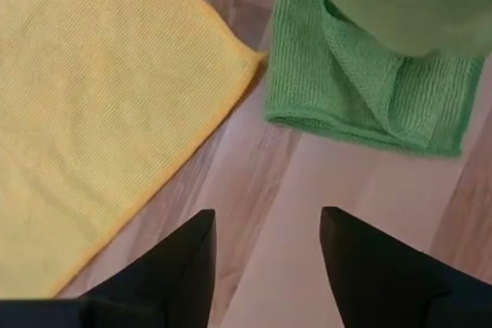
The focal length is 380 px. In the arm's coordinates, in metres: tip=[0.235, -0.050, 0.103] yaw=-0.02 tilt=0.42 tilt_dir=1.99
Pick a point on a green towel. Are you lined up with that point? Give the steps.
Green towel: pixel (380, 75)
Going straight down, the gripper lands at: (286, 197)
Error right in the image ≈ 0.052 m
Error up in the image ≈ 0.069 m
Image right, in the arm's axes = (cos(yaw), sin(yaw)) = (cos(-0.02), sin(-0.02)) = (1.000, -0.020)
Image up, in the arm's axes = (-sin(yaw), cos(yaw)) = (0.020, 1.000)
Move = error right × image right + error up × image up = 0.052 × (1.000, -0.020) + 0.069 × (0.020, 1.000) = (0.053, 0.068) m
New position = tip + move = (0.235, -0.050) + (0.053, 0.068) = (0.288, 0.018) m
Distance to move = √(0.053² + 0.068²) = 0.086 m
Lined up (within 0.02 m)? 0.086 ≥ 0.02, so no
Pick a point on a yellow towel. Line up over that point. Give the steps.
Yellow towel: pixel (7, 98)
Going straight down, the gripper lands at: (286, 197)
Error right in the image ≈ -0.193 m
Error up in the image ≈ 0.066 m
Image right, in the arm's axes = (cos(yaw), sin(yaw)) = (cos(-0.02), sin(-0.02)) = (1.000, -0.020)
Image up, in the arm's axes = (-sin(yaw), cos(yaw)) = (0.020, 1.000)
Move = error right × image right + error up × image up = -0.193 × (1.000, -0.020) + 0.066 × (0.020, 1.000) = (-0.192, 0.070) m
New position = tip + move = (0.235, -0.050) + (-0.192, 0.070) = (0.043, 0.020) m
Distance to move = √((-0.192)² + 0.070²) = 0.204 m
Lined up before the move (within 0.02 m)? 0.204 ≥ 0.02, so no
